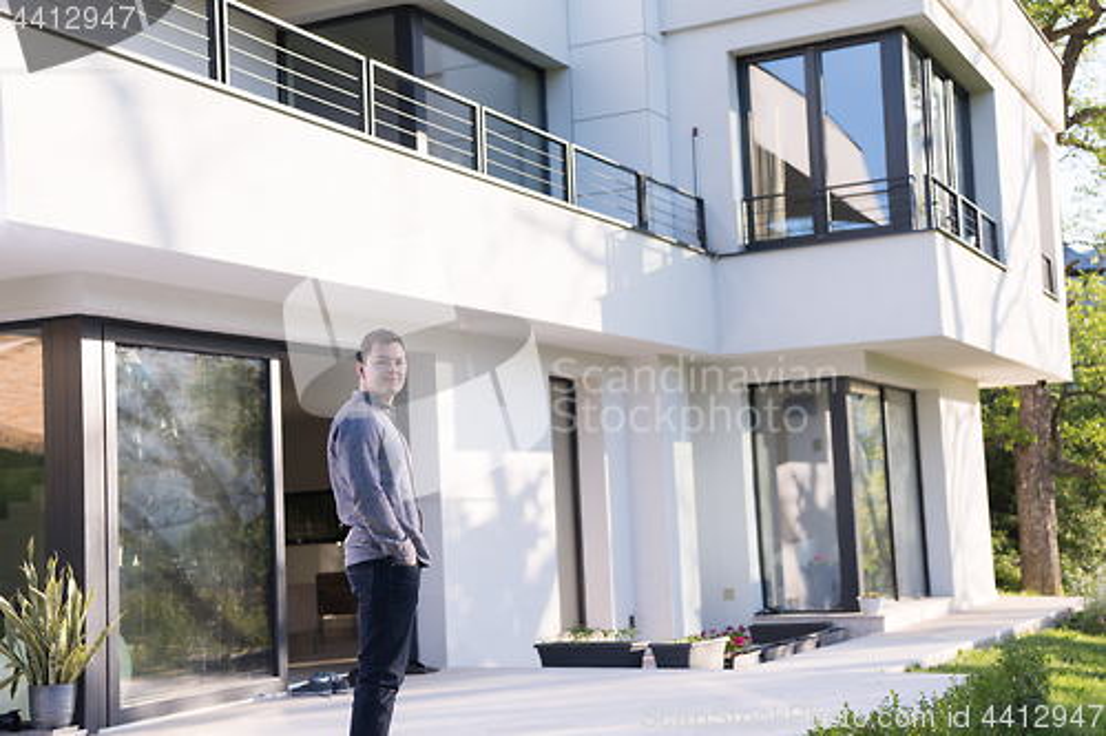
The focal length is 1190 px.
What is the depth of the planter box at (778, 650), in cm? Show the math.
Edges: (761, 654), (794, 646)
Physical size ~ 29.3 cm
Size in the image = sqrt((794 - 761)**2 + (654 - 646)**2) = 34 px
Depth = focal length * physical size / size in the image = 1190 * 29.3 / 34 = 1025.5 cm
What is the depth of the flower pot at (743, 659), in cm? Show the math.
Edges: (725, 664), (760, 657)
Physical size ~ 29.2 cm
Size in the image = sqrt((760 - 725)**2 + (664 - 657)**2) = 36 px
Depth = focal length * physical size / size in the image = 1190 * 29.2 / 36 = 965.2 cm
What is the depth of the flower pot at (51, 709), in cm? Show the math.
Edges: (28, 705), (74, 705)
Physical size ~ 25.5 cm
Size in the image = 74 - 28 = 46 px
Depth = focal length * physical size / size in the image = 1190 * 25.5 / 46 = 659.7 cm
